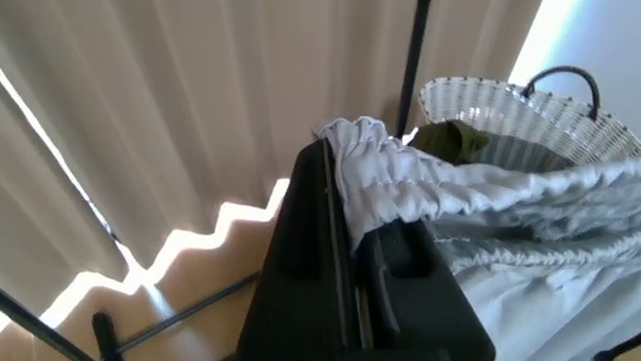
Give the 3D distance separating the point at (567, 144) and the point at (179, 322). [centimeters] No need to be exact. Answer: approx 101 cm
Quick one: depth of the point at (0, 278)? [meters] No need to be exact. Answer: Roughly 0.88 m.
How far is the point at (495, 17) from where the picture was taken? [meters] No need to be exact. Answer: It's 1.19 m away.
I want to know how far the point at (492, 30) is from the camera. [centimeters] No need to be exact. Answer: 123 cm, roughly.
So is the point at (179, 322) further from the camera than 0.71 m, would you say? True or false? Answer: true
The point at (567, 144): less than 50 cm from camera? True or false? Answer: false
